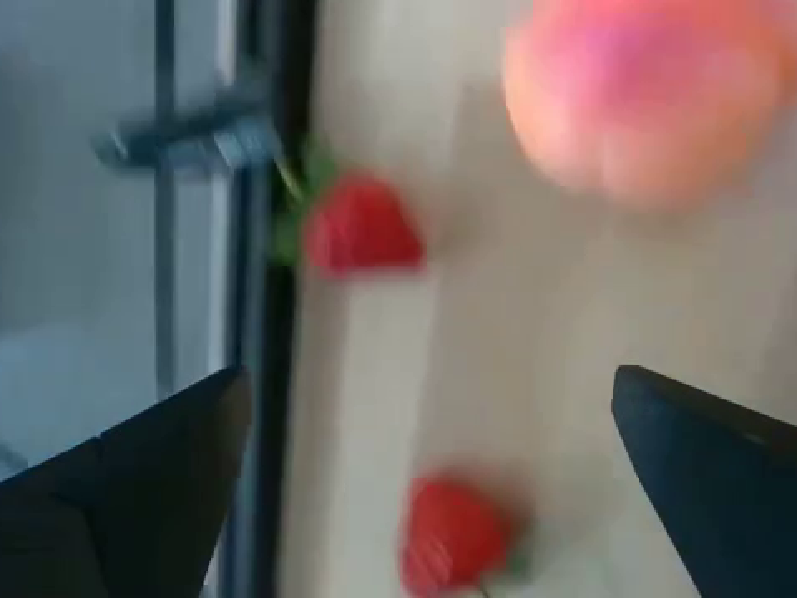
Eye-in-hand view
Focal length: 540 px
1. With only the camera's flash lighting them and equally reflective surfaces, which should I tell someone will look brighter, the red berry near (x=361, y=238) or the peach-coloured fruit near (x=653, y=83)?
The peach-coloured fruit.
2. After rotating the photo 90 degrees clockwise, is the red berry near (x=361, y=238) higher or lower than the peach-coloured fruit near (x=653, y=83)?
Higher.
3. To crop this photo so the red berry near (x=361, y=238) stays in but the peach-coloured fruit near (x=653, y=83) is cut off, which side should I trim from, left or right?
Right.
